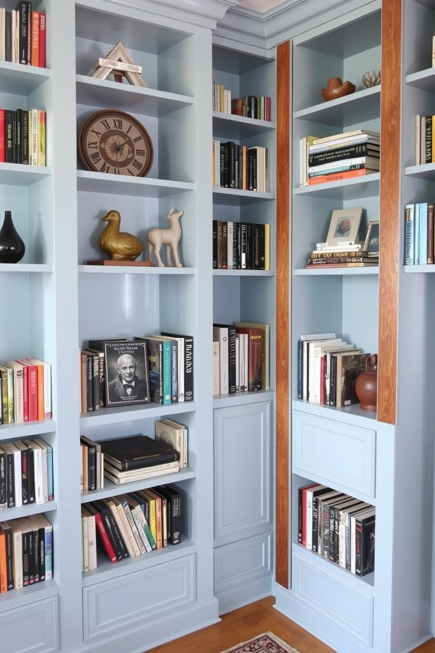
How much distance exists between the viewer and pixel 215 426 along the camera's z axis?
2.56 m

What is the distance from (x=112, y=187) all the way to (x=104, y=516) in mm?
1318

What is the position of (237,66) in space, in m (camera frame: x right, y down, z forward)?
(0.10, -1.23, 2.77)

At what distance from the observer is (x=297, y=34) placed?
2.49 m

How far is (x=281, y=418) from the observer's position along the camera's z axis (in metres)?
2.68

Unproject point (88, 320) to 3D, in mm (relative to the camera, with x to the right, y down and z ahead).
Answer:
(-549, -27, 2494)

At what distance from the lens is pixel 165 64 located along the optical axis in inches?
99.9

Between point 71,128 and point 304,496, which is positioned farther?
point 304,496

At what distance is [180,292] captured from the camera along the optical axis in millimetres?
2537

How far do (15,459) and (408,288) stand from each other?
155cm

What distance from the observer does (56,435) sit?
6.95 ft

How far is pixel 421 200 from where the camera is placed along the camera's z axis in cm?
218

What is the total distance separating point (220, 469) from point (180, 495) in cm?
21

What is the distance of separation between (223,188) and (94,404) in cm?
106

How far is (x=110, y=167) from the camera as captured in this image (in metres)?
2.30

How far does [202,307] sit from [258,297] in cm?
46

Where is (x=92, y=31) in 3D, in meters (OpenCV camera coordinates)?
(-0.49, -1.16, 2.31)

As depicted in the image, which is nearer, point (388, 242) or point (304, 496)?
point (388, 242)

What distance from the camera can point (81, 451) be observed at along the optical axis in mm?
2186

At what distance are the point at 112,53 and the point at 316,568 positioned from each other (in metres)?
2.25
